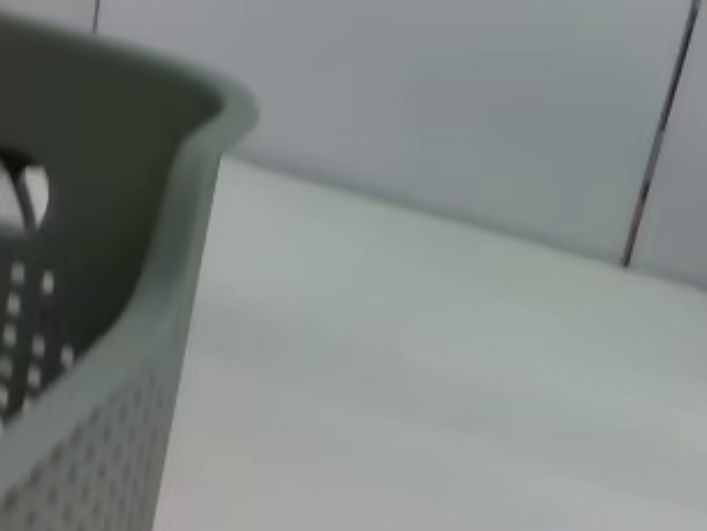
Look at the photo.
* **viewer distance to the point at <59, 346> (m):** 0.433
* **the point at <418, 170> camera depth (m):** 0.924
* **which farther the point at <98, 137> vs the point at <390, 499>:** point at <390, 499>
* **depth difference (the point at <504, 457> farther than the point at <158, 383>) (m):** 0.263
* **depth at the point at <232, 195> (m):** 0.881
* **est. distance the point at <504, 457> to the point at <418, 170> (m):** 0.332
